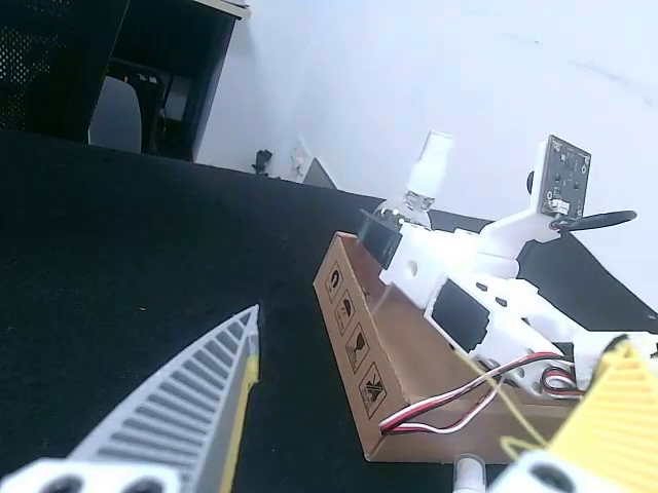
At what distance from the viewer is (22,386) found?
23.1 cm

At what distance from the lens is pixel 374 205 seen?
57.3 cm

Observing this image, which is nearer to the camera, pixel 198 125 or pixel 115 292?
pixel 115 292

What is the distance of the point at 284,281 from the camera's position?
381 mm

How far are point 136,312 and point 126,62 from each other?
1.626m

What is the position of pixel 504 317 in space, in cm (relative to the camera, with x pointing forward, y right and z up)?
(22.4, 8.9, -3.7)

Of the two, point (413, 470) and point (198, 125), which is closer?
point (413, 470)

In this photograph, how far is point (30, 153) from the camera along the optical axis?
394 millimetres

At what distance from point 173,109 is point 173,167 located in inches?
57.32

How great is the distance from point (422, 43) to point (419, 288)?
105.7cm

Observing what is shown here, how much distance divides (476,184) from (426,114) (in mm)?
258

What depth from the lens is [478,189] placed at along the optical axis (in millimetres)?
967

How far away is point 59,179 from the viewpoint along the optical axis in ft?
1.250

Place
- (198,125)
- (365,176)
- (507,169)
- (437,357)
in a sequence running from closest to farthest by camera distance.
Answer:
(437,357), (507,169), (365,176), (198,125)

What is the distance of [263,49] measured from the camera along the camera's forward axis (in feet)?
5.483

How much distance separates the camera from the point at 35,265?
298 mm

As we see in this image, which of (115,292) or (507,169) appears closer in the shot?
(115,292)

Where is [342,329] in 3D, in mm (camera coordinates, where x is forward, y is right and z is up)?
(330, 18, -63)

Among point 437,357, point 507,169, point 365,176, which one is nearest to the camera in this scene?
point 437,357

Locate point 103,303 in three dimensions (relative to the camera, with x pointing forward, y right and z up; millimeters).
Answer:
(293, -134, -39)

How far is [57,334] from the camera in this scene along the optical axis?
26.3 centimetres

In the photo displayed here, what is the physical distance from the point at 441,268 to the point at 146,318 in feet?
0.602

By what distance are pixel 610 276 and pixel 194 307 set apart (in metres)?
0.635
